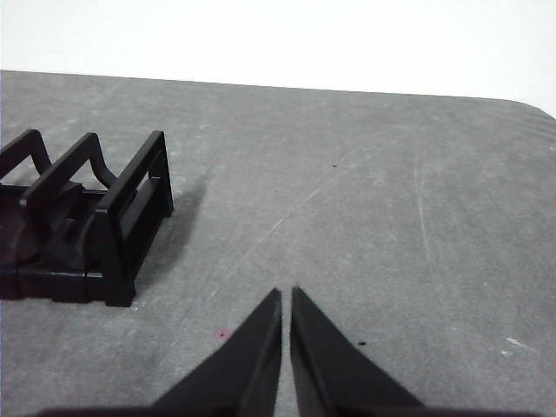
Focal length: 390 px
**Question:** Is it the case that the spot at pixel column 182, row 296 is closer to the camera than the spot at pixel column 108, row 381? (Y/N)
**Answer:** N

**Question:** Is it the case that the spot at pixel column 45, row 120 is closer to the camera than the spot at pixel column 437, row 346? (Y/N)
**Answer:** N

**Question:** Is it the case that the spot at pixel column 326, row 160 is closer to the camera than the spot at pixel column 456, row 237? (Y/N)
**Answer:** N

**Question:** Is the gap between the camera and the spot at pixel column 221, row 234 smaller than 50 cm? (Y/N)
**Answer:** Y

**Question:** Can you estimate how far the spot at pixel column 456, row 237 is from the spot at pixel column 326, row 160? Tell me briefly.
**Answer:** approx 17.6 cm

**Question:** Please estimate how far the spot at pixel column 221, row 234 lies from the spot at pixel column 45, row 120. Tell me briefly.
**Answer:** They're about 34.3 cm apart.

